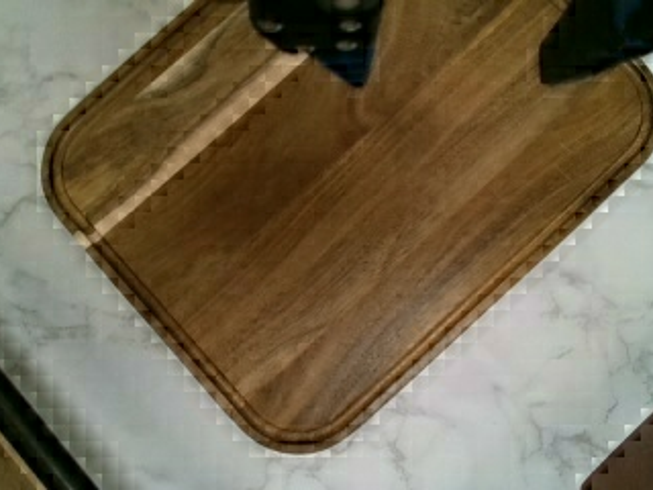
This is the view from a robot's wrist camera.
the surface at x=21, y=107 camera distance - 49.1 centimetres.
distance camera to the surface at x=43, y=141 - 48.5 centimetres.
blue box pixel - No blue box visible.
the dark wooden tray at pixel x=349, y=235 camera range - 45.1 centimetres.
